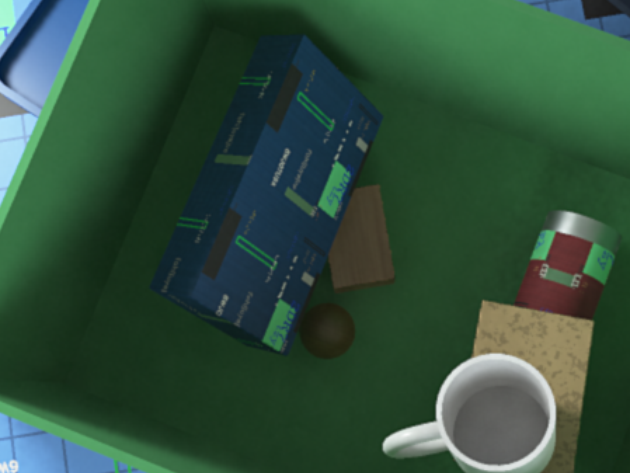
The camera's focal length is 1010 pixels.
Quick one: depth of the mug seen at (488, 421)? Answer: Around 62.5 cm.
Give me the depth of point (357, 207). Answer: Around 71.4 cm.
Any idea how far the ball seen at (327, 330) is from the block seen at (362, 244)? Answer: Around 6.5 cm.
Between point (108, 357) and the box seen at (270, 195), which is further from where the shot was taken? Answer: Point (108, 357).
